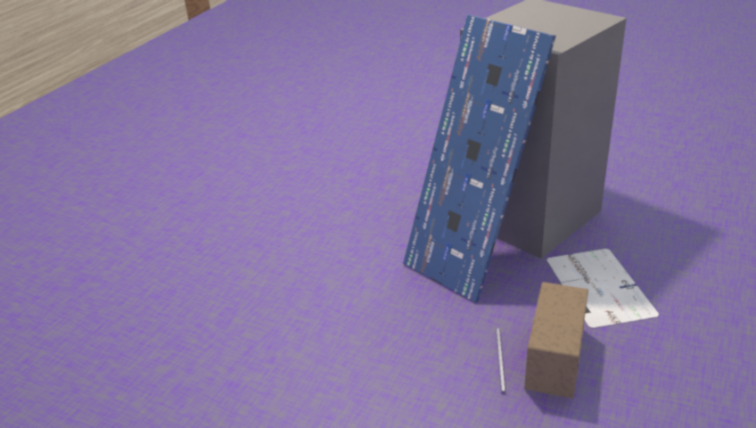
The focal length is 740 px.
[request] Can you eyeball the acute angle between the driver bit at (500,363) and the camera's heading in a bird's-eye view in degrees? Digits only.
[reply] 6
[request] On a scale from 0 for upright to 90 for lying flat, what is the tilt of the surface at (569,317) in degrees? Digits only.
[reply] 90
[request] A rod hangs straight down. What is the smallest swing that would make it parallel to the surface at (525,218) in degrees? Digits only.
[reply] 0
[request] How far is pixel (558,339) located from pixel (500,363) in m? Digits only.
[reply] 0.05
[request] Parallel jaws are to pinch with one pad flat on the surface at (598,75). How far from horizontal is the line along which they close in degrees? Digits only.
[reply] 0
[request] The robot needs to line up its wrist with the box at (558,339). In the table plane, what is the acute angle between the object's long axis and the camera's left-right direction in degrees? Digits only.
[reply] 72
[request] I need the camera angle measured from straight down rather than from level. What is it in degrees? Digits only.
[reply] 57
